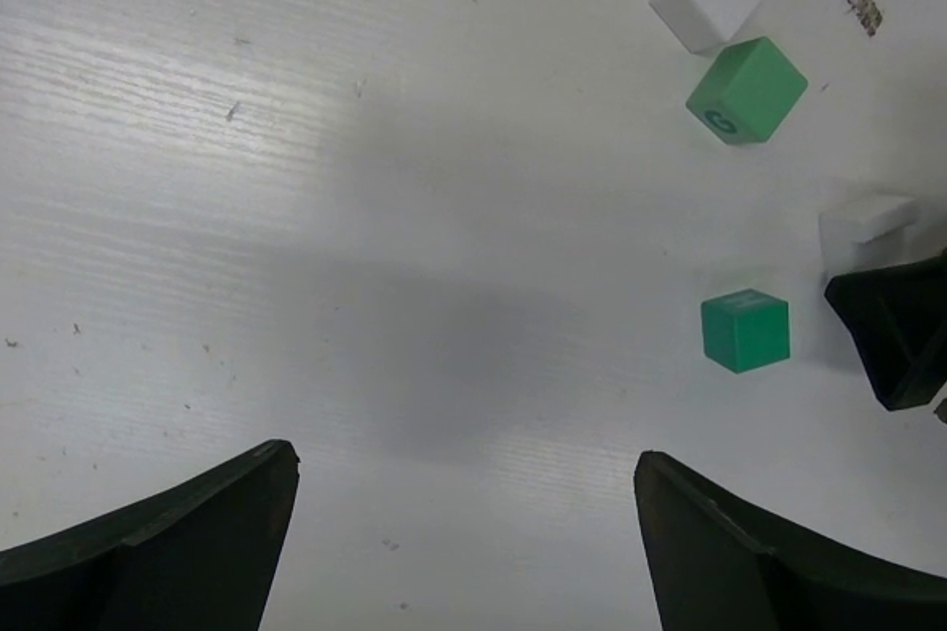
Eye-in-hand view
What's the lateral misalignment of the green cube located at (752, 87) relative to the jaws (inches)?
right by 4.4 inches
How far is the white notched block located at (862, 233) displaced sideways from the gripper fingers (inches)?
right by 7.7 inches
Report the distance the white notched block located at (862, 233) lies ahead of the fingertips along the gripper's heading. Measure in inches.
7.2 inches
How far in front of the end effector tip, along its axis, is the green cube located at (752, 87) (inches)?
6.8 inches
